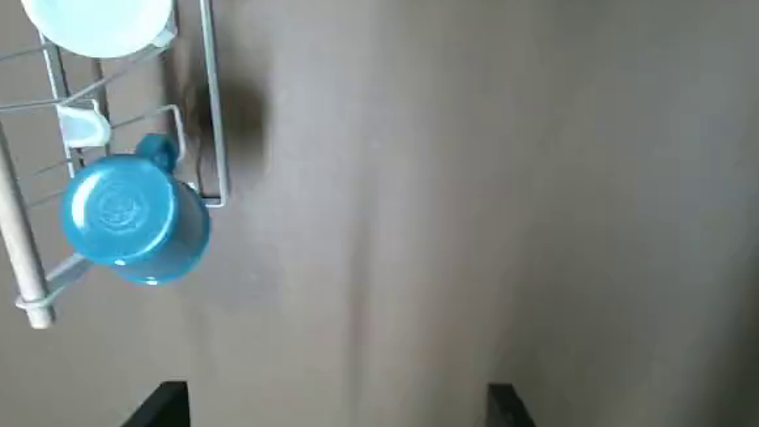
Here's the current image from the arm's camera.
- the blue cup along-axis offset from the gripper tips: 13.1 cm
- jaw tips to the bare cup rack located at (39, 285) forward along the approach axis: 12.8 cm
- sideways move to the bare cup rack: 18.1 cm to the left
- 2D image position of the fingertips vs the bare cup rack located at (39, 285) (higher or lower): Lower
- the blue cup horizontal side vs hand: Left
